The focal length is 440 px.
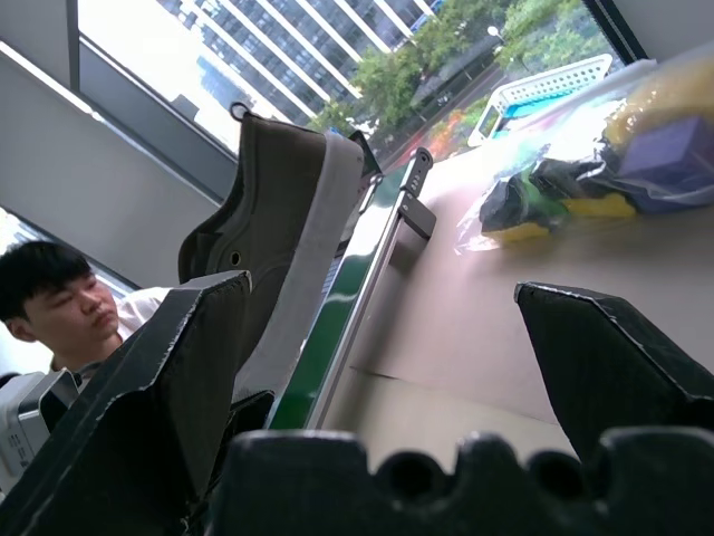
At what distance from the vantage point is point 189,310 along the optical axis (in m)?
0.070

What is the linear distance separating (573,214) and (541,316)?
362 millimetres

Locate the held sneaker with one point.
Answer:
(278, 241)

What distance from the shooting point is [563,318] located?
8.4 centimetres

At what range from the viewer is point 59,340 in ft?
2.894

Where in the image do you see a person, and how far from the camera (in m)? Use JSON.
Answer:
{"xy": [56, 302], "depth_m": 0.872}

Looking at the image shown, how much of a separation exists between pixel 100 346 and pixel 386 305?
0.652 metres

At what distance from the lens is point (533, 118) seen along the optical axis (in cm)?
49.9

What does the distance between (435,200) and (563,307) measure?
609mm

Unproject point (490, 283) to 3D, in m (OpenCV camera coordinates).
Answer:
(0.142, 0.018, 0.462)

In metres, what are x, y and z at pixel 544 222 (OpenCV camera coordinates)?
(0.187, -0.042, 0.433)

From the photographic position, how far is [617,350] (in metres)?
0.069

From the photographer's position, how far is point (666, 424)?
2.37 inches

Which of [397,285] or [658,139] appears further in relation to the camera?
[397,285]

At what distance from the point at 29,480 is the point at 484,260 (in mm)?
480

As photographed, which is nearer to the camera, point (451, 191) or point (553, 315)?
point (553, 315)

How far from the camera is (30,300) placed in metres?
0.866

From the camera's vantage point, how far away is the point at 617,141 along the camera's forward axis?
0.356m

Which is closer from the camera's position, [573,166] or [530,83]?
[573,166]
